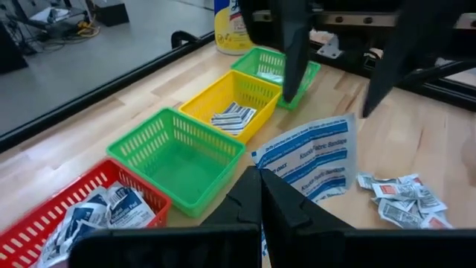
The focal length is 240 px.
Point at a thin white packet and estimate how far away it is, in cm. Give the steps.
Pixel: (390, 190)
Endpoints: (375, 192), (417, 192)
Size in the image = 417 - 375 = 42 px
Actual size ≈ 5.6 cm
Distance = focal length × actual size / size in the image = 240 × 5.6 / 42 = 32.0 cm
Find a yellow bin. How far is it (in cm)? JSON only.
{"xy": [236, 88], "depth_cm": 46.8}
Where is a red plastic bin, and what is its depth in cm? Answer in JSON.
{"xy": [24, 237], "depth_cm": 24.5}
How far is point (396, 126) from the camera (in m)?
0.45
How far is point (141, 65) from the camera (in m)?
0.53
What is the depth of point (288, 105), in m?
0.46
